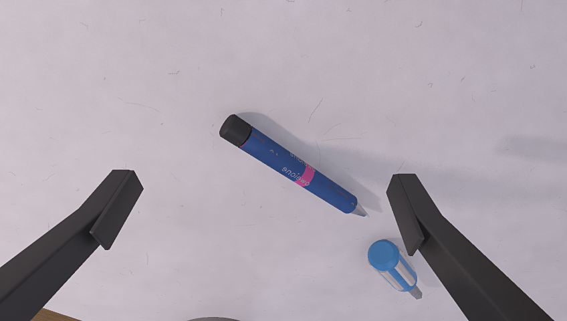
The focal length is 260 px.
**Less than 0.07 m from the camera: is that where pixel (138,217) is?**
No

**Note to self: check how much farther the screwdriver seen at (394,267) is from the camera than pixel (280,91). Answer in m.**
0.067 m

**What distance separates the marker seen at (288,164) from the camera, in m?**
0.136 m

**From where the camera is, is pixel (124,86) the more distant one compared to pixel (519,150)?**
No

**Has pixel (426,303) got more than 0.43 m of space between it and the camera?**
No

